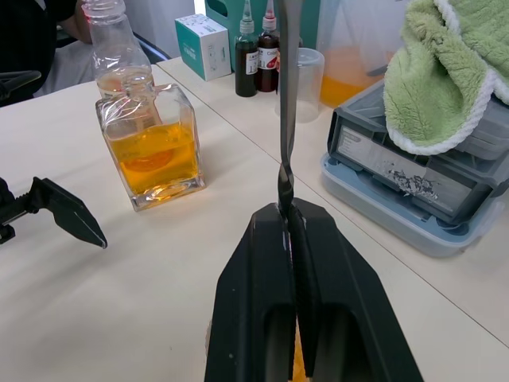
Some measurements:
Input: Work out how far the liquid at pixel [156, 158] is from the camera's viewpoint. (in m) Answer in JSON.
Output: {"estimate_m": 0.325}
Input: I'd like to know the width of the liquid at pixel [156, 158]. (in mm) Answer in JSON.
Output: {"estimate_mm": 76}
